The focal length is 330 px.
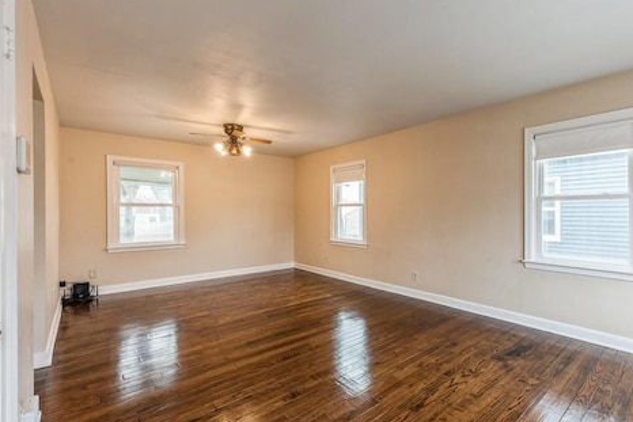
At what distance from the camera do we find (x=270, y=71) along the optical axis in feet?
9.97

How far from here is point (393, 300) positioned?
454cm

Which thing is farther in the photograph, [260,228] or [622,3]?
[260,228]

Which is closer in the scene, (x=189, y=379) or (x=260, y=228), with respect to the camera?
(x=189, y=379)

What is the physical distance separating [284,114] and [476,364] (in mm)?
3452

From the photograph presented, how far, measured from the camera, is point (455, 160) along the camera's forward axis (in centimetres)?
411

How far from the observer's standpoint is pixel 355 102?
12.3 ft

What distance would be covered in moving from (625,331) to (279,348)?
3176mm

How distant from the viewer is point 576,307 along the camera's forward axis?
296cm

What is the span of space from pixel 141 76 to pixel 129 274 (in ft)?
11.5

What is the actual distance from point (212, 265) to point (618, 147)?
6.15m

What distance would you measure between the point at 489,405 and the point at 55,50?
4092mm

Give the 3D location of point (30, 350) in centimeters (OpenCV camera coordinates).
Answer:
(-152, 76, 204)

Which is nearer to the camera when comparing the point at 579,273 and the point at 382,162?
the point at 579,273

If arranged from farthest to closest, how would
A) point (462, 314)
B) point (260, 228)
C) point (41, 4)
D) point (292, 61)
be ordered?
point (260, 228), point (462, 314), point (292, 61), point (41, 4)

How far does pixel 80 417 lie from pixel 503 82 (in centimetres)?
419

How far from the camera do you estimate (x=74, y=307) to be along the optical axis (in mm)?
4785

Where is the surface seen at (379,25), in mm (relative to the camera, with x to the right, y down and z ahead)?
(448, -1261, 2234)

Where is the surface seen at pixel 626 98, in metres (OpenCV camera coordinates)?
(2.80, -1.02, 2.63)

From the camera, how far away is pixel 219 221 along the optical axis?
257 inches

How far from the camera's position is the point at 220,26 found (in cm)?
240

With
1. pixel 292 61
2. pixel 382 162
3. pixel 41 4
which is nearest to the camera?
pixel 41 4

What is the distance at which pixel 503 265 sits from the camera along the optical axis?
358 centimetres
